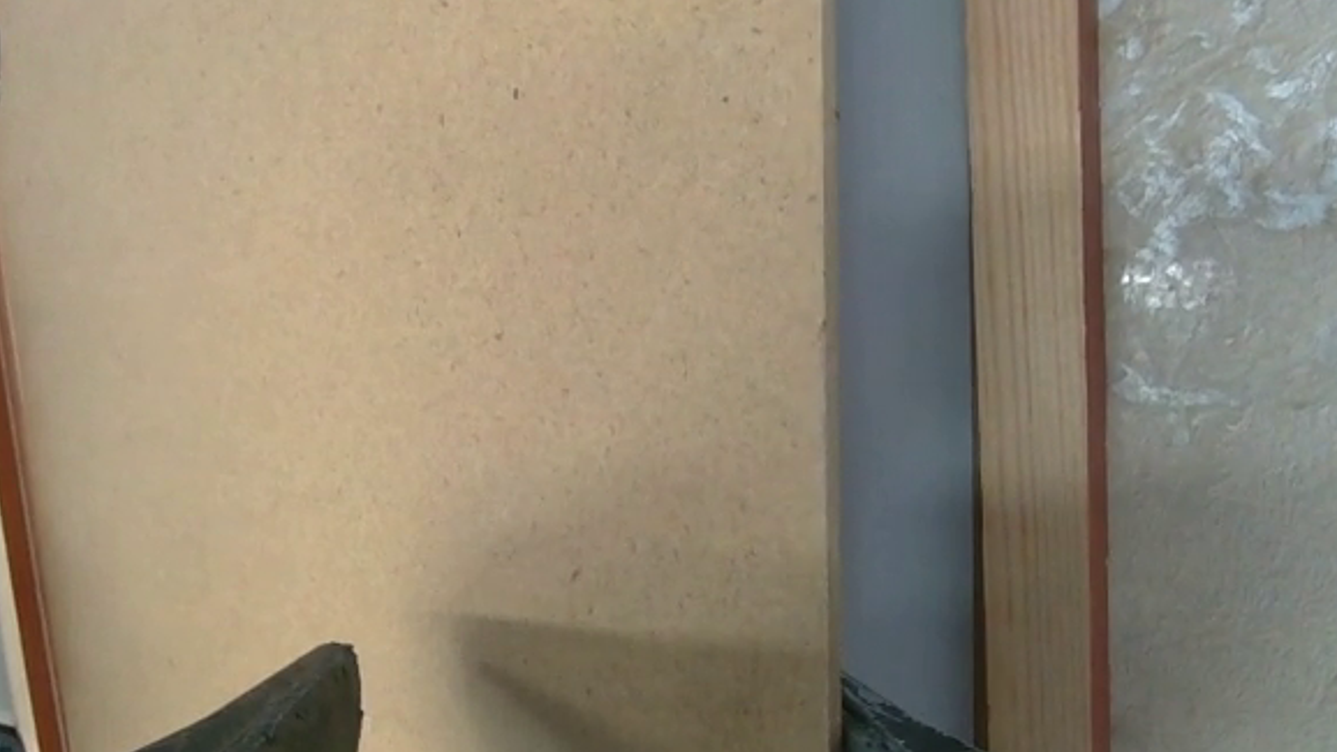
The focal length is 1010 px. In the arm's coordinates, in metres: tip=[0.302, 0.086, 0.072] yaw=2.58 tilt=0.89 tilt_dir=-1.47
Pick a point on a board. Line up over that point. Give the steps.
Board: at (429, 271)
Spot straight below the gripper: (572, 664)
Error right in the image ≈ -0.031 m
Error up in the image ≈ 0.059 m
Image right, in the arm's axes = (cos(yaw), sin(yaw)) = (cos(2.58), sin(2.58)) = (-0.846, 0.533)
Image up, in the arm's axes = (-sin(yaw), cos(yaw)) = (-0.533, -0.846)
Move = error right × image right + error up × image up = -0.031 × (-0.846, 0.533) + 0.059 × (-0.533, -0.846) = (-0.005, -0.066) m
New position = tip + move = (0.302, 0.086) + (-0.005, -0.066) = (0.297, 0.020) m
Length of the move = √((-0.005)² + (-0.066)²) = 0.066 m
Lined up before moving (within 0.02 m)? 0.066 ≥ 0.02, so no
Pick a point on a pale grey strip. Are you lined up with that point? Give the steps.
Pale grey strip: at (896, 271)
Spot straight below the gripper: (572, 664)
Error right in the image ≈ 0.029 m
Error up in the image ≈ 0.059 m
Image right, in the arm's axes = (cos(yaw), sin(yaw)) = (cos(2.58), sin(2.58)) = (-0.846, 0.533)
Image up, in the arm's axes = (-sin(yaw), cos(yaw)) = (-0.533, -0.846)
Move = error right × image right + error up × image up = 0.029 × (-0.846, 0.533) + 0.059 × (-0.533, -0.846) = (-0.056, -0.034) m
New position = tip + move = (0.302, 0.086) + (-0.056, -0.034) = (0.246, 0.052) m
Length of the move = √((-0.056)² + (-0.034)²) = 0.066 m
Lined up (within 0.02 m)? 0.066 ≥ 0.02, so no
